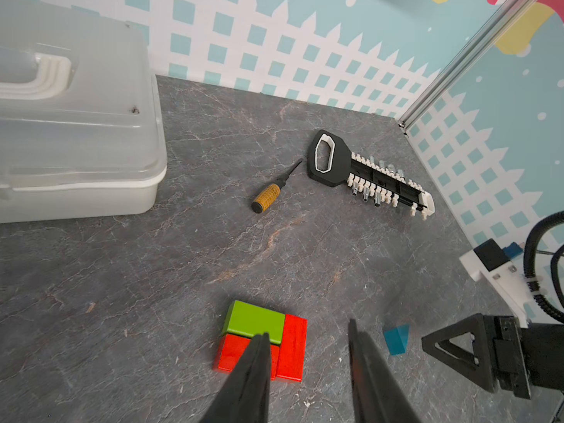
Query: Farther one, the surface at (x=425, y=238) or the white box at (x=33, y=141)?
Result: the surface at (x=425, y=238)
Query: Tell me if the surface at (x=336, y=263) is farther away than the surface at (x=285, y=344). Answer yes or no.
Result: yes
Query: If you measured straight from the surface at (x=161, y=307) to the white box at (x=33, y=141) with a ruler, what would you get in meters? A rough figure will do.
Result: 0.17 metres
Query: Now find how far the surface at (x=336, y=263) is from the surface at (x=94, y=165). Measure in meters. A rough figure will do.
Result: 0.32 metres
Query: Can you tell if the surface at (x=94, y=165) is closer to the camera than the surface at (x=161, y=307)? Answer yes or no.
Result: yes
